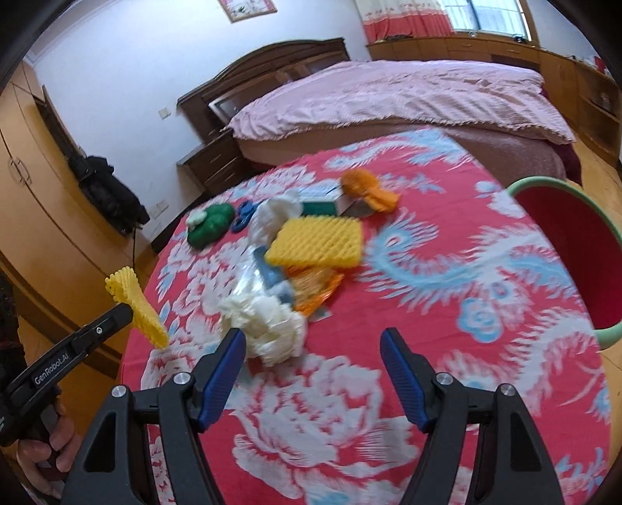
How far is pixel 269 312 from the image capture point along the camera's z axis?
157 millimetres

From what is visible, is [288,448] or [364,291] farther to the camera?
[364,291]

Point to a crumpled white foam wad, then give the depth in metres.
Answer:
[268, 322], 0.155 metres

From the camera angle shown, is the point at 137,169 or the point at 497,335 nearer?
the point at 497,335

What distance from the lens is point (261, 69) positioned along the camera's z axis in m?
1.61

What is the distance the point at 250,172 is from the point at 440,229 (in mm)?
1798

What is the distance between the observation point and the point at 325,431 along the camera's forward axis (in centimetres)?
13.5

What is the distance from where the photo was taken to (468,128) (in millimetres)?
487

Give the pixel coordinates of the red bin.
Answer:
[567,248]

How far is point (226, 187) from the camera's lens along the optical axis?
1669 mm

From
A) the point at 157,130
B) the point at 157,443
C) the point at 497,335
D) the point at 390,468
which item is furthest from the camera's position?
the point at 157,130

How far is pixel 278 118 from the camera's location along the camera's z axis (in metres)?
1.16

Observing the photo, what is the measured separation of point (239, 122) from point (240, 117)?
0.212ft

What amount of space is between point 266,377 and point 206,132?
213.0cm

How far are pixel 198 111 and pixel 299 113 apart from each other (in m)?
1.14

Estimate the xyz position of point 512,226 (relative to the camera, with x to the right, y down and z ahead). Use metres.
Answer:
(0.193, -0.042, 0.167)

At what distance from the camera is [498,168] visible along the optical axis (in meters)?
0.47

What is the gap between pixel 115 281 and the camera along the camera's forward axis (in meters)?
0.15

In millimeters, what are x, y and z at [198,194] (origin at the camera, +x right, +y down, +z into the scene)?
(-1002, -671, 1863)
